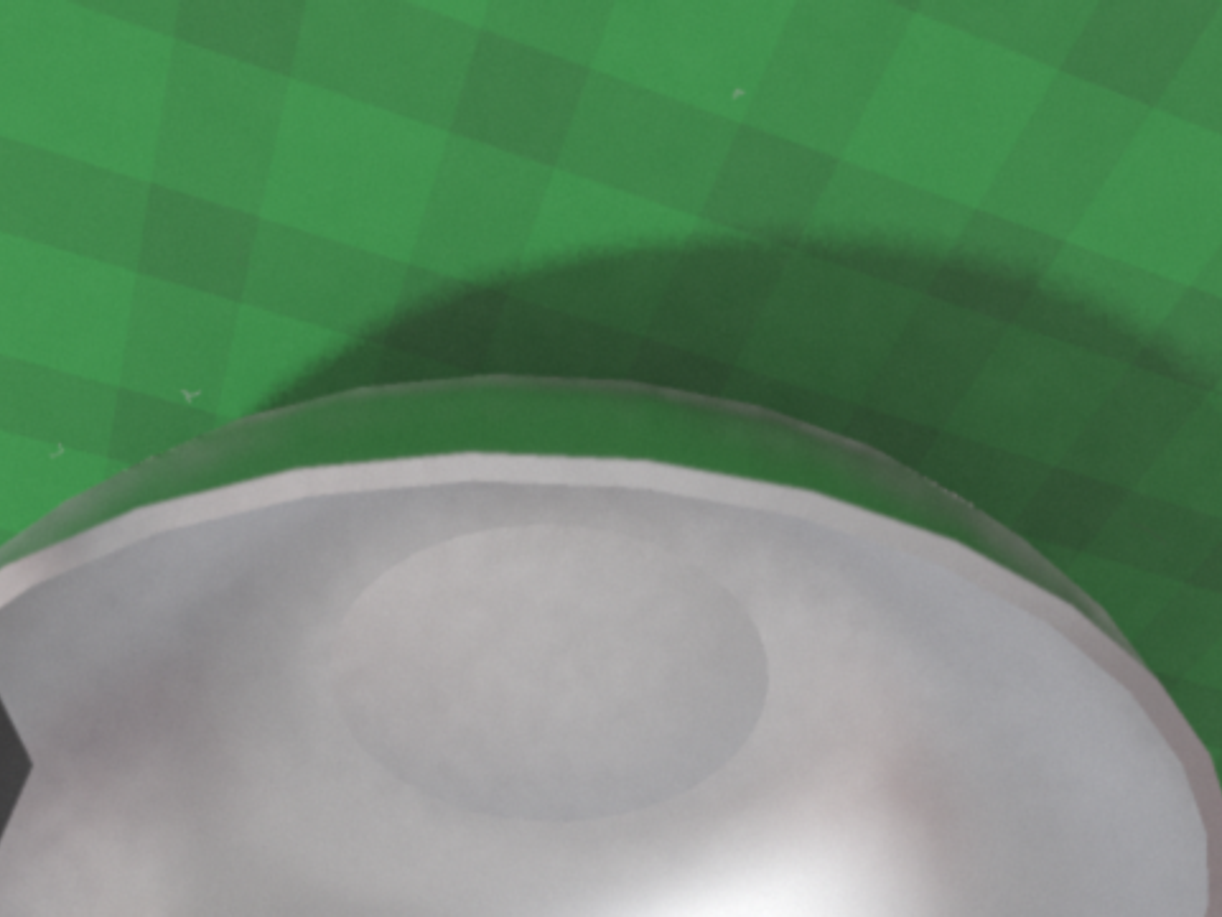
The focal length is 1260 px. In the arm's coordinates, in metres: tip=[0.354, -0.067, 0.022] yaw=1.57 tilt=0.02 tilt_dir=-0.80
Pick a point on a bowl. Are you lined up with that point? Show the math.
Bowl: at (558, 678)
Going straight down, the gripper lands at: (629, 407)
Offset right in the picture ~ -0.013 m
Offset up in the picture ~ -0.066 m
Picture right, in the arm's axes = (cos(yaw), sin(yaw)) = (cos(1.57), sin(1.57)) = (0.001, 1.000)
Picture up, in the arm's axes = (-sin(yaw), cos(yaw)) = (-1.000, 0.001)
Move = offset right * picture right + offset up * picture up = -0.013 * (0.001, 1.000) + (-0.066) * (-1.000, 0.001) = (0.066, -0.013) m
Goal = tip + move = (0.354, -0.067) + (0.066, -0.013) = (0.420, -0.080) m
Length of the move = sqrt(0.066**2 + (-0.013)**2) = 0.067 m
Lined up (within 0.02 m)? 0.067 >= 0.02, so no
